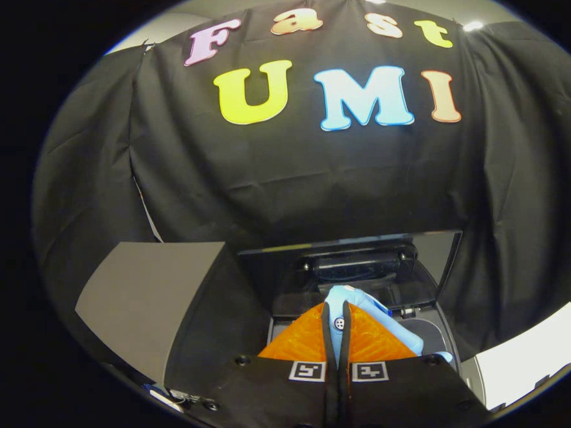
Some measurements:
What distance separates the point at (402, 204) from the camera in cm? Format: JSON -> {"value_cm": 79.7}
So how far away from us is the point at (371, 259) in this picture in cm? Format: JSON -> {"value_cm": 30.9}
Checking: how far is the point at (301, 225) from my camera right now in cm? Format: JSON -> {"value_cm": 89.8}
